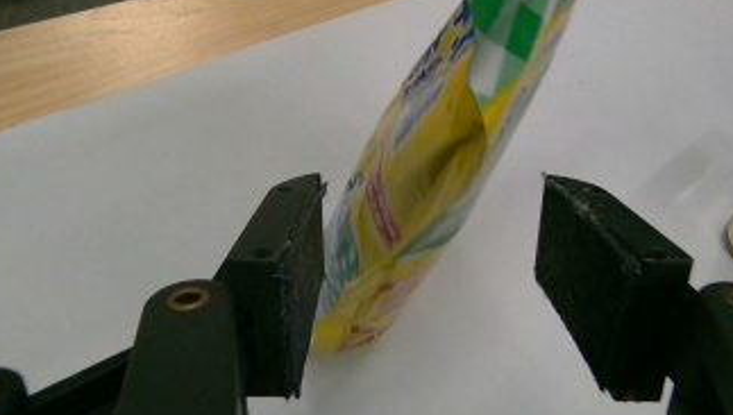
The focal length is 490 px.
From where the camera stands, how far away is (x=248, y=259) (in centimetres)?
7.6

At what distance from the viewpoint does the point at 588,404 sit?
0.764 ft

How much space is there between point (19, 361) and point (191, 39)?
0.698 ft

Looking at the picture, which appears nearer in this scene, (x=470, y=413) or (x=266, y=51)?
(x=470, y=413)

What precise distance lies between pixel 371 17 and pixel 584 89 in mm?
164

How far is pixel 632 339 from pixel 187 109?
0.819 ft

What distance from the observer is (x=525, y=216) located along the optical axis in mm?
283

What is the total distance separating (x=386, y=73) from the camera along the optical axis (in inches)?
12.50

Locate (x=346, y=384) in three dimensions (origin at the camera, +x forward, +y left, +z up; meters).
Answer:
(0.213, 0.009, -0.076)

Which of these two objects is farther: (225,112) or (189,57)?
(189,57)

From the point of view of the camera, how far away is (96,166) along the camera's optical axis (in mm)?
241

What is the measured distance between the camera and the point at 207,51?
31.9cm

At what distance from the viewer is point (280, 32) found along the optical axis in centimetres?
34.2

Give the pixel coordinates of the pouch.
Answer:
(425,150)

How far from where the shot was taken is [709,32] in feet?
1.435

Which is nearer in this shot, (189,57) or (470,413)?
(470,413)

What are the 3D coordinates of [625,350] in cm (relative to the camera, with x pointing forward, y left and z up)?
(7.6, -4.1, -2.3)

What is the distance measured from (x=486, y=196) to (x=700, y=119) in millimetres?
216
